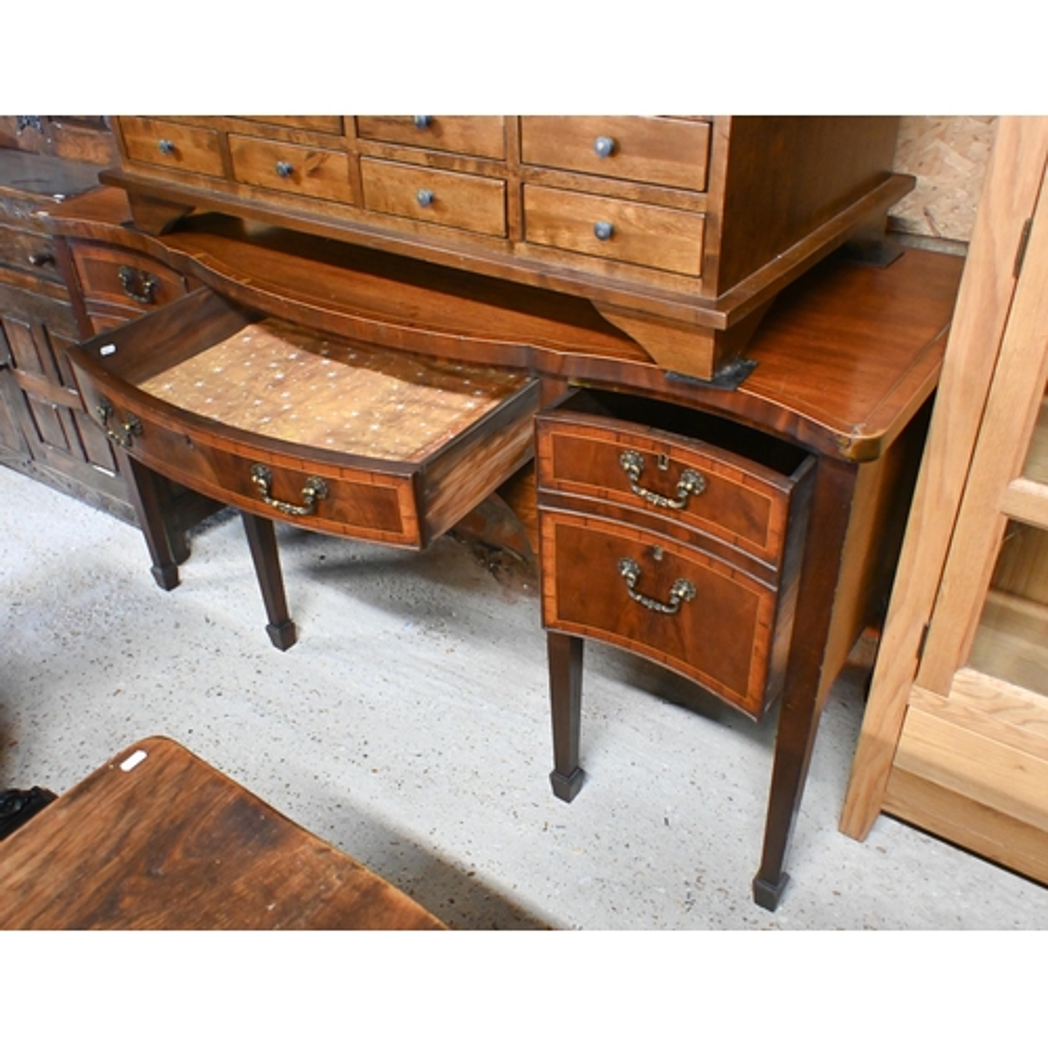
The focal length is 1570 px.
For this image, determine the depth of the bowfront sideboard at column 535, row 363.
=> 2.72 m.
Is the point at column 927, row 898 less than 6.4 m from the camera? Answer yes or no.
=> Yes.
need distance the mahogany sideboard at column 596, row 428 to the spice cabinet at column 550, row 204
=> 0.38 m.
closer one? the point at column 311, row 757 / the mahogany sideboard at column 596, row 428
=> The mahogany sideboard at column 596, row 428.
